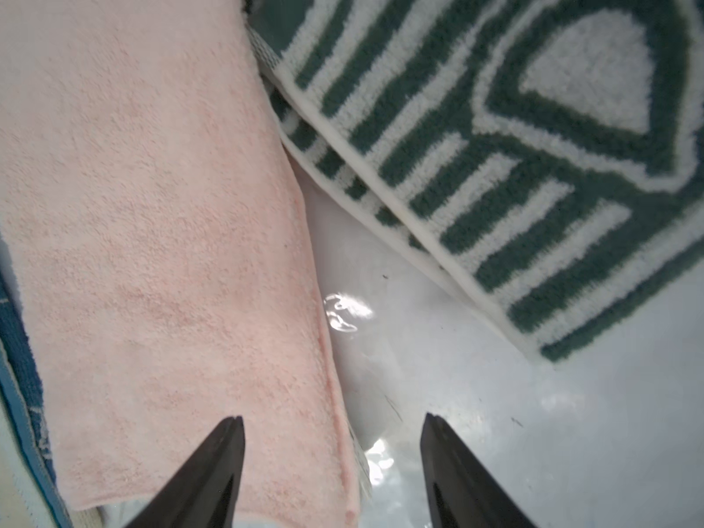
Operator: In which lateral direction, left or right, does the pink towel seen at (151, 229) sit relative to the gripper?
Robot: left
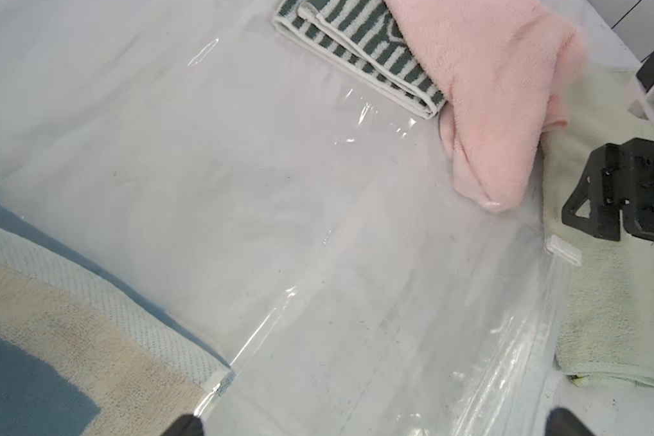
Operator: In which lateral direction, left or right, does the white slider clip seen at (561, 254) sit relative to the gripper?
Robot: right
